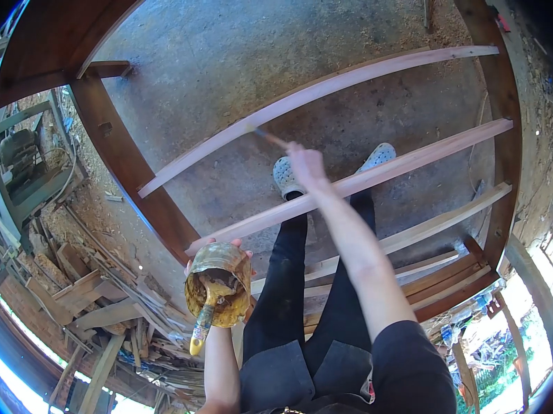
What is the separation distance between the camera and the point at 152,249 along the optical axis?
1.38 m

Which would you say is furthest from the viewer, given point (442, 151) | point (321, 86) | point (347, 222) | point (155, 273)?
point (155, 273)

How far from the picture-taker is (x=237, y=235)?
2.588 ft

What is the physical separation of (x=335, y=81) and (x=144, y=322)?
2.97 meters

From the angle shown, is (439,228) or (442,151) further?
(439,228)

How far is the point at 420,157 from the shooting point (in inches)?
22.81

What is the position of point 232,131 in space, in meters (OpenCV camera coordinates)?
(-0.127, -0.224, 0.591)

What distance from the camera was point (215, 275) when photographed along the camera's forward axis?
359 mm

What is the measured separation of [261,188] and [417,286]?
1162mm

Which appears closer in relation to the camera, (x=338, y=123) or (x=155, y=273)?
(x=338, y=123)

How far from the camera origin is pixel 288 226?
84.7 cm

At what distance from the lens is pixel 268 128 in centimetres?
95.1

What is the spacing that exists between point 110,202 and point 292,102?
4.678 feet

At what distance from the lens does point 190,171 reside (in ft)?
3.52

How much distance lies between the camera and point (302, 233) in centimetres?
85.2

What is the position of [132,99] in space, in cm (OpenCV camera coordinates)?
(-77.5, -59.8, 85.4)

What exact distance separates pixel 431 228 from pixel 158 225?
114.1cm

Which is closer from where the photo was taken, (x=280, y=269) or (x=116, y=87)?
(x=280, y=269)

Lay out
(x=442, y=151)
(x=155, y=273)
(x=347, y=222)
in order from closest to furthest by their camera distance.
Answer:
(x=347, y=222), (x=442, y=151), (x=155, y=273)

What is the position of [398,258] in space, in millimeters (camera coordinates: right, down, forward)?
(856, 352, 1276)

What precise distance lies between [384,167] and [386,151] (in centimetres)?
27.7

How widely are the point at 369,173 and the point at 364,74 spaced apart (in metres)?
0.31

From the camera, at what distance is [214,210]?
3.883ft
